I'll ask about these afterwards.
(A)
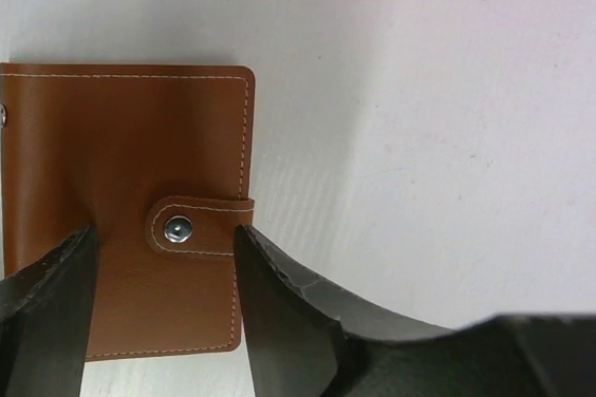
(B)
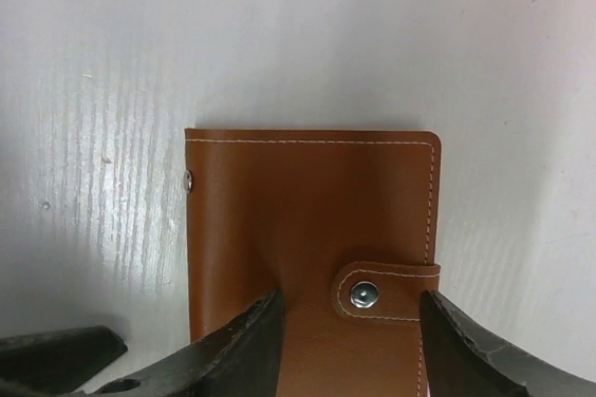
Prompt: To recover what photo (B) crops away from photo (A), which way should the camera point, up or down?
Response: down

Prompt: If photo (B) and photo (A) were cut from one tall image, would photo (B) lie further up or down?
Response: up

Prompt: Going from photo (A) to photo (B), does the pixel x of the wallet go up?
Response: yes

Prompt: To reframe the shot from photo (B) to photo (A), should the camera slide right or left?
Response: right

